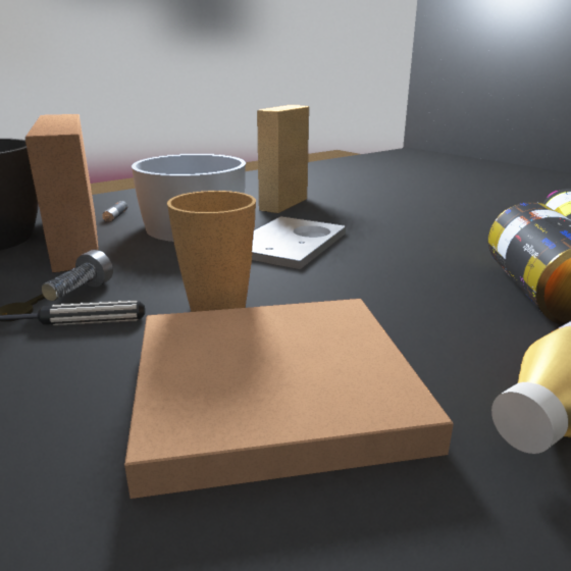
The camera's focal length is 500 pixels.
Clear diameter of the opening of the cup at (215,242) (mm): 60
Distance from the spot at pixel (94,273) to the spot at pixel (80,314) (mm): 67
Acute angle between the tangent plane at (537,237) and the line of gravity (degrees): 48
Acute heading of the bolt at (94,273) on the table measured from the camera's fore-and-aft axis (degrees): 20
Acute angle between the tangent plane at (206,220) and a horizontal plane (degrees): 87
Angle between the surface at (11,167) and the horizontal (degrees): 89
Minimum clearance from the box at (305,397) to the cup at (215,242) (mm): 20
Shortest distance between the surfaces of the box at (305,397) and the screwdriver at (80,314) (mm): 31
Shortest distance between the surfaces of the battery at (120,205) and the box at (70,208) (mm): 8
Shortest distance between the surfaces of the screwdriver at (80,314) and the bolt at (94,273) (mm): 15
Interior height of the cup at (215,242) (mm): 83
